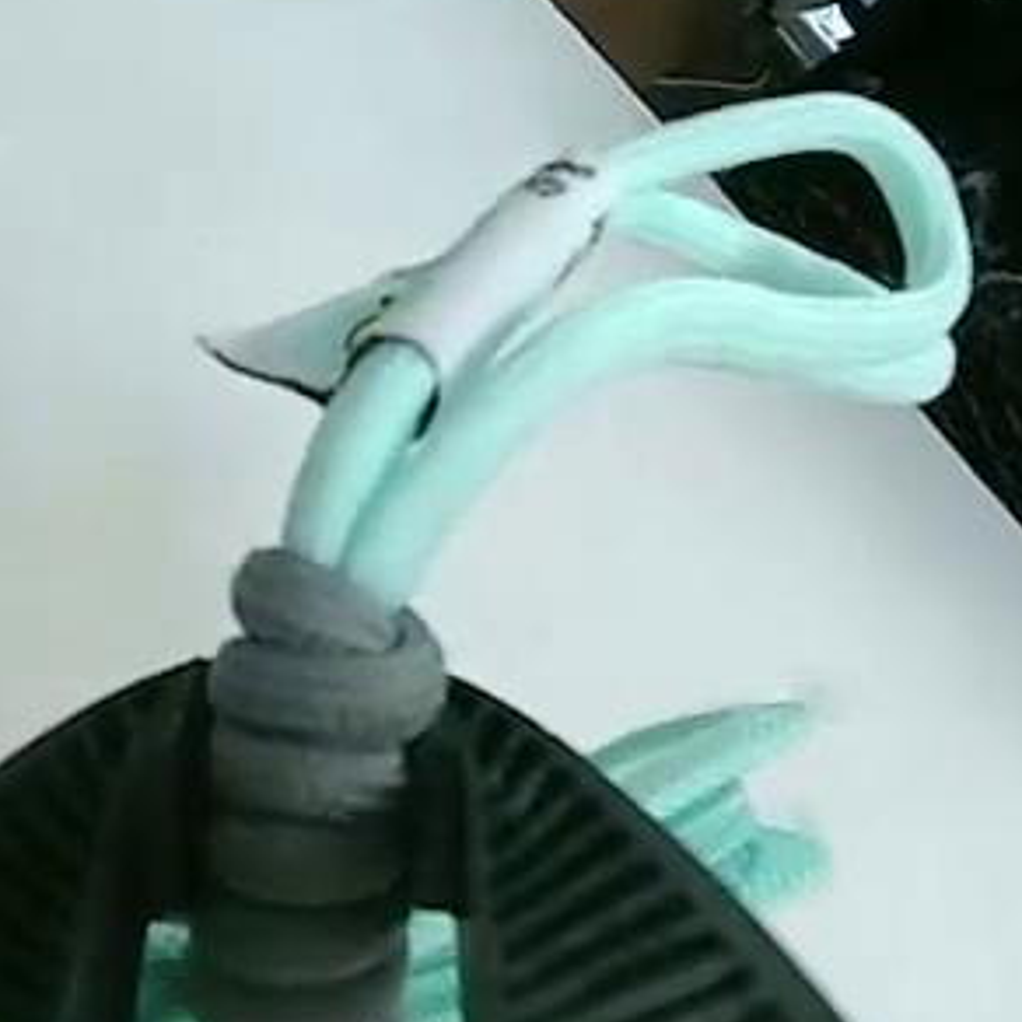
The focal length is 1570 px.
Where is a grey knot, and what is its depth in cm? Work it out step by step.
Location: (334, 677)
Edges: (211, 821), (406, 846)
Size in the image = √((406 - 211)² + (846 - 821)²) = 197 px
Actual size ≈ 1.6 cm
Depth = focal length × actual size / size in the image = 1570 × 1.6 / 197 = 12.8 cm
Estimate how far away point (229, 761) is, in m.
0.126
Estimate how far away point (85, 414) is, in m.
0.393
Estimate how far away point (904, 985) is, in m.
0.390
